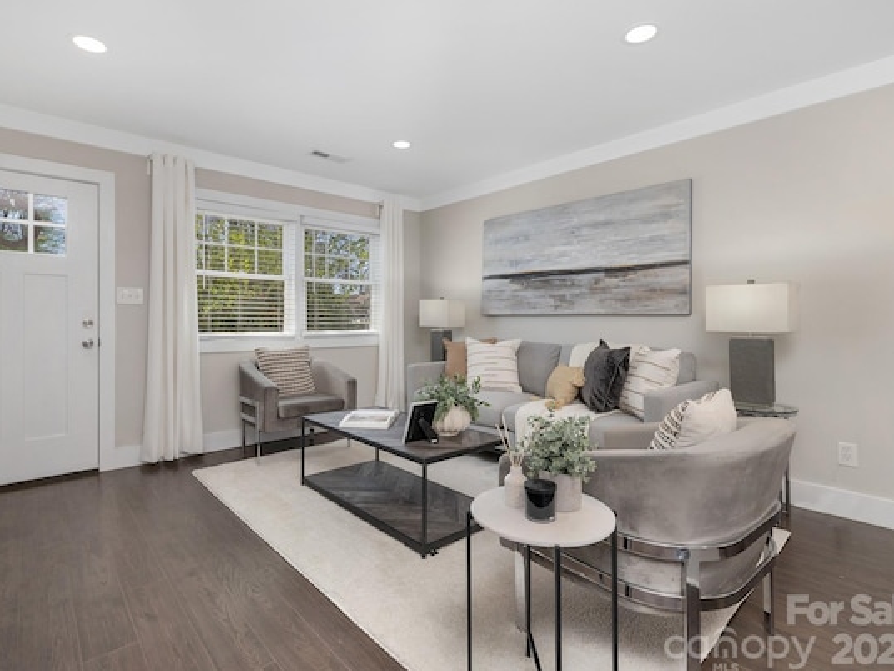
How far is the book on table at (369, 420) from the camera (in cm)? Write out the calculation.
Edge pixels: (342, 417), (395, 419)
Real size ~ 35.4 cm
Size in the image = sqrt((395 - 342)**2 + (419 - 417)**2) = 53 px
Focal length ~ 470 px
Depth = focal length * real size / size in the image = 470 * 35.4 / 53 = 313.9 cm
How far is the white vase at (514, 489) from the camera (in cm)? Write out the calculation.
Edge pixels: (515, 464), (513, 508)
Real size ~ 13.3 cm
Size in the image = sqrt((515 - 513)**2 + (508 - 464)**2) = 44 px
Depth = focal length * real size / size in the image = 470 * 13.3 / 44 = 142.1 cm
